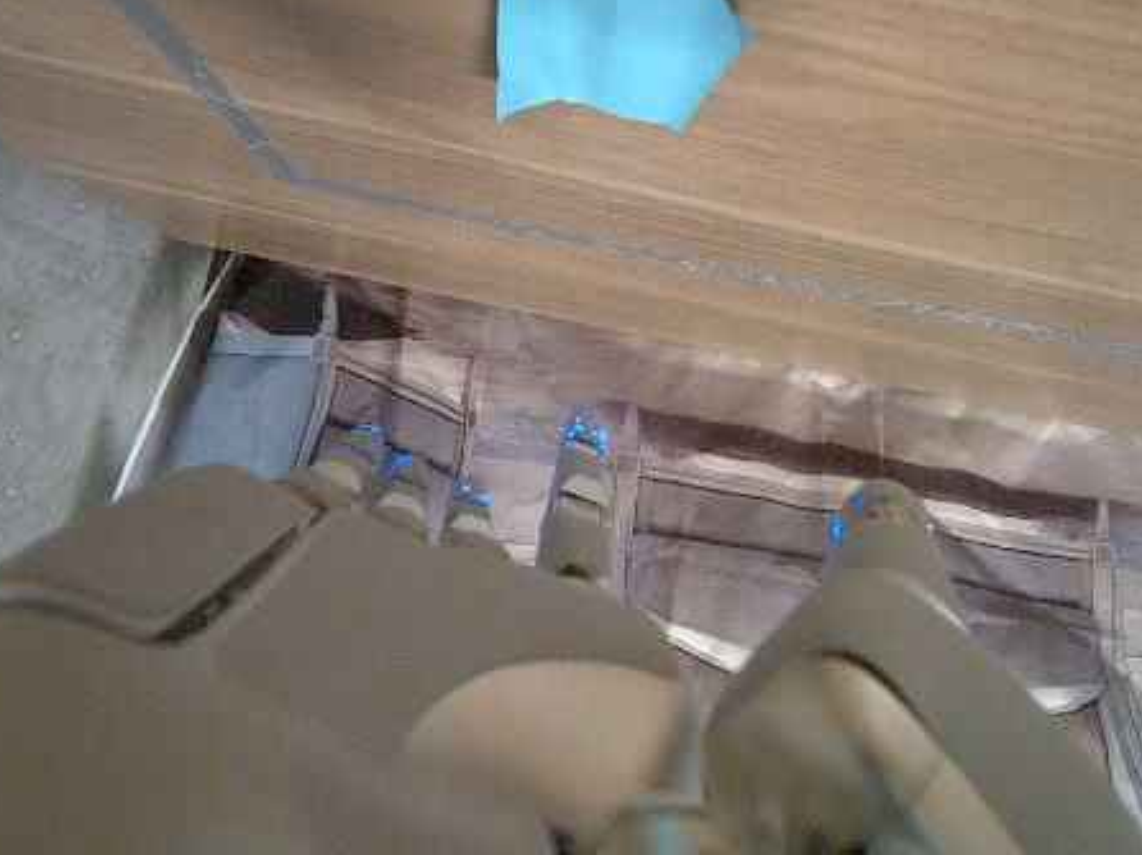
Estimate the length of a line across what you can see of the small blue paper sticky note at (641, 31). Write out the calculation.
Real span ~ 7.5 cm
Edge pixels: (499, 21), (746, 39)
Apparent span = sqrt((746 - 499)**2 + (39 - 21)**2) = 248 px
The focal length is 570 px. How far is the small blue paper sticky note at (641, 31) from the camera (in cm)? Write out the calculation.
Depth = focal length * real span / apparent span = 570 * 7.5 / 248 = 17.2 cm
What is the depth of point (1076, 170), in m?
0.203
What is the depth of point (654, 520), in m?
0.575
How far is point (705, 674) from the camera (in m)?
0.564
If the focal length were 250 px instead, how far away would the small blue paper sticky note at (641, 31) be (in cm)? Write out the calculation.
Depth = focal length * real span / apparent span = 250 * 7.5 / 248 = 7.6 cm
